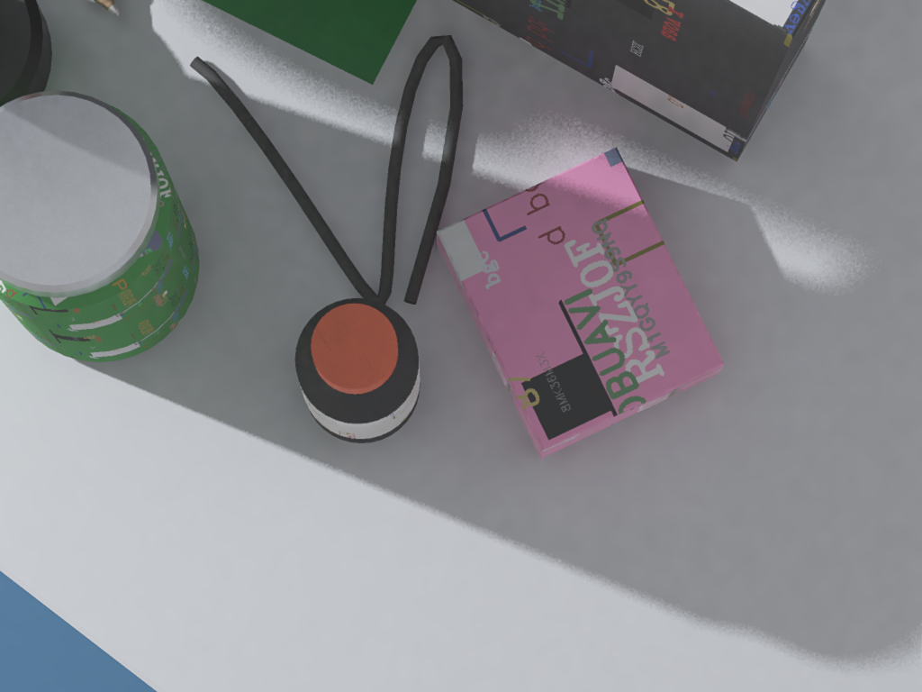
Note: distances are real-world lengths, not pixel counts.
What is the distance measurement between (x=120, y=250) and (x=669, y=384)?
0.746 ft

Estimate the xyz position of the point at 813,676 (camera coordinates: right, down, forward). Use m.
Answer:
(0.132, 0.123, 1.146)

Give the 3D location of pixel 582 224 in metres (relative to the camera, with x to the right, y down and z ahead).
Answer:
(0.045, -0.045, 1.142)

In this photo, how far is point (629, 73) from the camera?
1.138m

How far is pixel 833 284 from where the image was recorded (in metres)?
1.168

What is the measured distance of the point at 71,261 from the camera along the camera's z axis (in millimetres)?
1017

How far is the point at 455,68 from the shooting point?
3.854 ft

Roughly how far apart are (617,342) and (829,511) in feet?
0.344

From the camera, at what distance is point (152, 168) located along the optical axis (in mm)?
1023

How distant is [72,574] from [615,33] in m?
0.287

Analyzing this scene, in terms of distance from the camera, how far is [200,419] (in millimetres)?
1159

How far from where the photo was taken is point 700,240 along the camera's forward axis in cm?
117.0

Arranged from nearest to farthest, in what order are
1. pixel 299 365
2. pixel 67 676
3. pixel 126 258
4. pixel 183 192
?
pixel 126 258 < pixel 299 365 < pixel 183 192 < pixel 67 676

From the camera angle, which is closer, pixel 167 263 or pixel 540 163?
pixel 167 263

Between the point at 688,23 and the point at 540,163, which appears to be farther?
the point at 540,163

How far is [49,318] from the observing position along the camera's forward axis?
1.056 m

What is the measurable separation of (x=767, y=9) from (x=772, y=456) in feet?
0.749
